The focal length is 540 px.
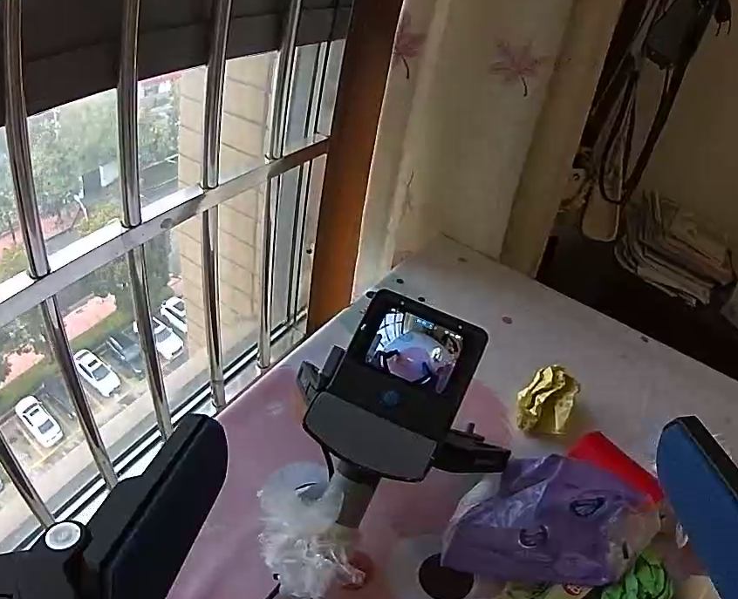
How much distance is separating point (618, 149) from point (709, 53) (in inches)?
17.65

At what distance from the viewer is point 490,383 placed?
51.1 centimetres

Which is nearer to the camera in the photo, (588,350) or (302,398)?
(302,398)

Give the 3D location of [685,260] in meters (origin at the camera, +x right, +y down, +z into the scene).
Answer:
(0.726, -0.085, 1.096)

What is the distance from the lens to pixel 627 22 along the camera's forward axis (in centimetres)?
90.8

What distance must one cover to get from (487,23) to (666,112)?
68.3cm

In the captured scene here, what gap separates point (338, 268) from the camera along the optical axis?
0.845m

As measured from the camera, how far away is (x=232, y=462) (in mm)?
395

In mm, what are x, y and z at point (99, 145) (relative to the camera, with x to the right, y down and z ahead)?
(-258, -139, 450)

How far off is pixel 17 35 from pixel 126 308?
33.7 centimetres

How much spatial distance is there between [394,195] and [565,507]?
15.90 inches

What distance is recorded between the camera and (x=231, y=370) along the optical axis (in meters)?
0.834

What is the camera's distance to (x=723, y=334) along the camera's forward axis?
1.021m

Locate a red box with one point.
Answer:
(611, 459)

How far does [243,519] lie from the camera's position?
0.362 meters

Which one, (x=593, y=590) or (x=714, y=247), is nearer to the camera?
(x=593, y=590)

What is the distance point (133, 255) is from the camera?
540 millimetres

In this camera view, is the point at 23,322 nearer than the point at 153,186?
Yes

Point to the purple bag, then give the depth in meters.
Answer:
(541, 525), 0.322 meters
